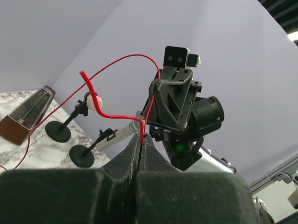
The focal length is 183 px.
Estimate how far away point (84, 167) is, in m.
0.745
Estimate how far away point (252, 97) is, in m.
0.781
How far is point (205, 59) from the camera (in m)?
0.792
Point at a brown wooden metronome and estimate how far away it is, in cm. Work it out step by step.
Pixel: (28, 114)
Endpoints: (5, 138), (50, 88)
Apparent span = √((50 − 5)² + (138 − 88)²) = 67 px
Real span ≈ 21.6 cm
Distance from the camera = focal length × real span / apparent span = 183 × 21.6 / 67 = 59.0 cm
